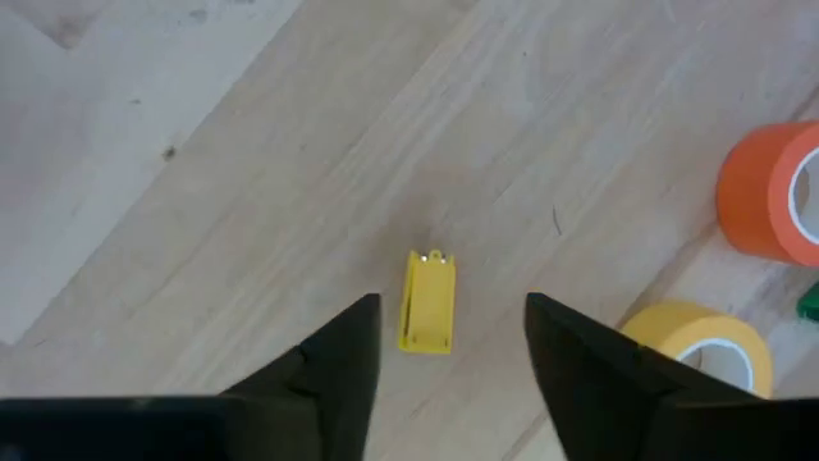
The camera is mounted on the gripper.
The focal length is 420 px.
(1) A robot computes the horizontal offset from the little yellow stapler at [429, 302] to the orange tape roll at [768, 192] in image pixels, with x increasing rightward. Is that offset positive or negative?
Solution: positive
(2) If you covered the right half of this photo with your hand, would most of the orange tape roll at [768, 192] still be visible?
Solution: no
